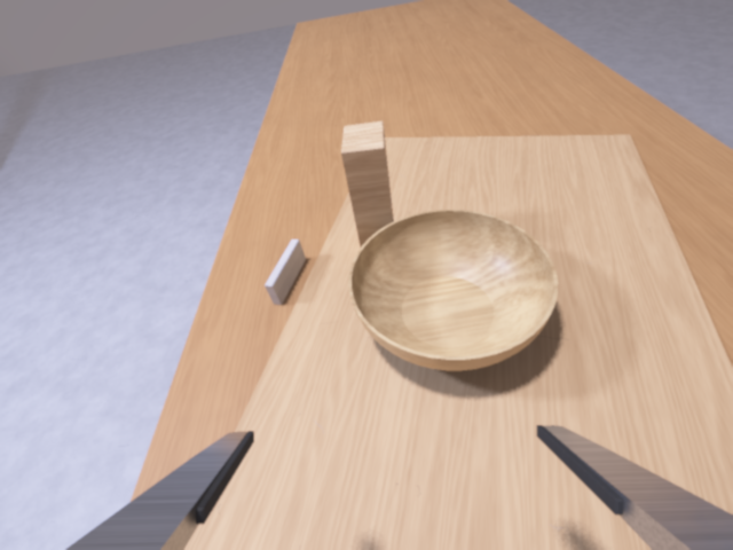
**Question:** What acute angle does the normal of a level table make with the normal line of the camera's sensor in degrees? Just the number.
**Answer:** 44

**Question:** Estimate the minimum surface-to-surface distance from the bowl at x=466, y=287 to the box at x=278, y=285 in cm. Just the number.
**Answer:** 7.4

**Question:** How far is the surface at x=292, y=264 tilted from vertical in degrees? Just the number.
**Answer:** 1

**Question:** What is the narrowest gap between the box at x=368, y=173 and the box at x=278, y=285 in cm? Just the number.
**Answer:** 5.8

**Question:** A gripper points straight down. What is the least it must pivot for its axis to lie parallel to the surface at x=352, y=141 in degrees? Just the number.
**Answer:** 90

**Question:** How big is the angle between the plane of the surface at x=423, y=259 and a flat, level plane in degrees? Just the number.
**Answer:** 36

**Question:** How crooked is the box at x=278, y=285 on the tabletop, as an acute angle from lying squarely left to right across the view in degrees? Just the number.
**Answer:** 75

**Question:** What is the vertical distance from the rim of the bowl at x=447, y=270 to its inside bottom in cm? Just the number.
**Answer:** 4.5

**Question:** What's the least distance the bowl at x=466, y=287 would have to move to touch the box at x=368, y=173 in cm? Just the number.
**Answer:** 0.7

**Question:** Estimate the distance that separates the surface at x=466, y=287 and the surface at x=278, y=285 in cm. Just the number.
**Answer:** 16.2

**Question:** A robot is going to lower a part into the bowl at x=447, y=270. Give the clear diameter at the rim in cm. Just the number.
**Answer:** 14.1

